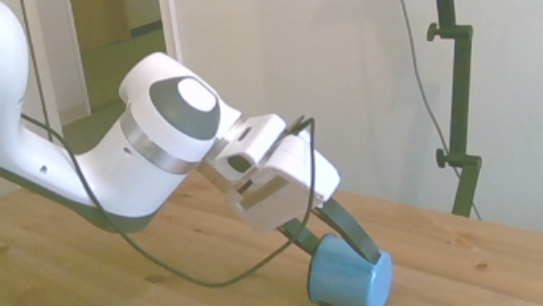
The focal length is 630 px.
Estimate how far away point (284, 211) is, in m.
0.730
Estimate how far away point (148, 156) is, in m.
0.627
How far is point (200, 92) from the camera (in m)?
0.667
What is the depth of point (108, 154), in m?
0.649
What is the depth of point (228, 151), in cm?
70.1
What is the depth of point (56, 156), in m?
0.630
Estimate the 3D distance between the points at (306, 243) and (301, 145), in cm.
16.4
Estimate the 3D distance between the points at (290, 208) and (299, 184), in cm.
6.2
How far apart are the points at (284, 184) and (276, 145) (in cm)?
4.6
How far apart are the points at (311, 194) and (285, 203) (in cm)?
5.8
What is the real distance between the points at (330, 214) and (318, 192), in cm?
5.1
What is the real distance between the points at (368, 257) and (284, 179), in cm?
12.9
